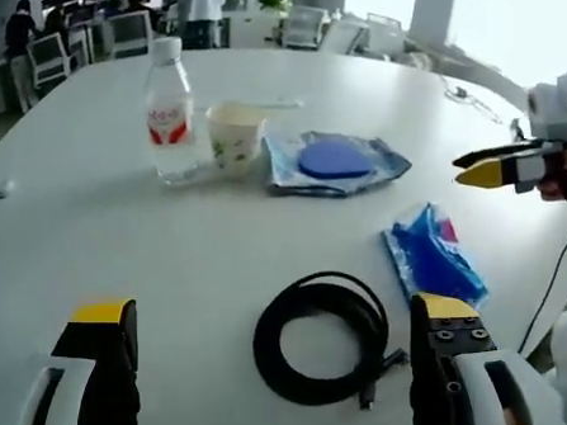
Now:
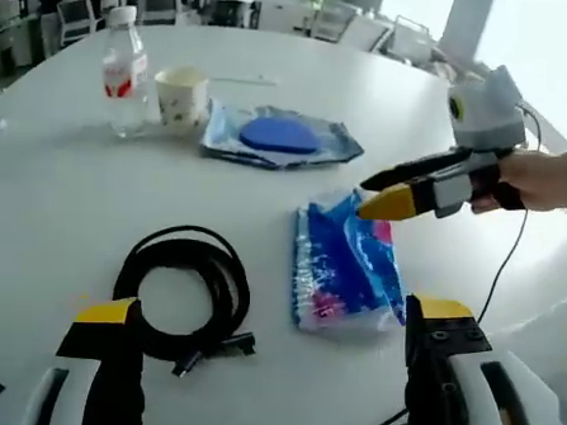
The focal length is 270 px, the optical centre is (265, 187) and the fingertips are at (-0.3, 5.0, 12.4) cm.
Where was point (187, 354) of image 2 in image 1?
[364, 390]
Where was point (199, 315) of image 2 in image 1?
[349, 357]
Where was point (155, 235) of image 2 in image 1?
[288, 291]
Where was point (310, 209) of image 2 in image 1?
[395, 229]
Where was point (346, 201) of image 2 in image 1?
[423, 214]
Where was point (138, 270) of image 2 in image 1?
[275, 327]
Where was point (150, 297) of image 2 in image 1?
[293, 350]
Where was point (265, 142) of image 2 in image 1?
[327, 171]
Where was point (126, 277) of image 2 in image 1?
[262, 336]
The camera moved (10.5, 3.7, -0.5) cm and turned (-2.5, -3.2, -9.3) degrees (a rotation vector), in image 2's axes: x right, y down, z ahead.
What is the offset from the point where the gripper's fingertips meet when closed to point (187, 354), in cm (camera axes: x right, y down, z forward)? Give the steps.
Match in image 1: (364, 390)
Lens distortion: too large to triangulate
Depth by eye ≈ 14.9 cm
Right of the camera ≈ -5.3 cm
Down from the camera ≈ 11.1 cm
From the fingertips = (right, down, depth) - fingertips = (-5.3, 11.1, 14.9) - (-0.3, 5.0, 12.4) = (-5.0, 6.1, 2.5) cm
Between the fingers? no
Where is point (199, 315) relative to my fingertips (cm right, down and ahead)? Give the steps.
Match in image 1: (349, 357)
Lens distortion: too large to triangulate
Depth by eye ≈ 19.0 cm
Right of the camera ≈ -5.2 cm
Down from the camera ≈ 10.0 cm
From the fingertips = (right, down, depth) - fingertips = (-5.2, 10.0, 19.0) - (-0.3, 5.0, 12.4) = (-4.9, 5.0, 6.6) cm
Between the fingers? no
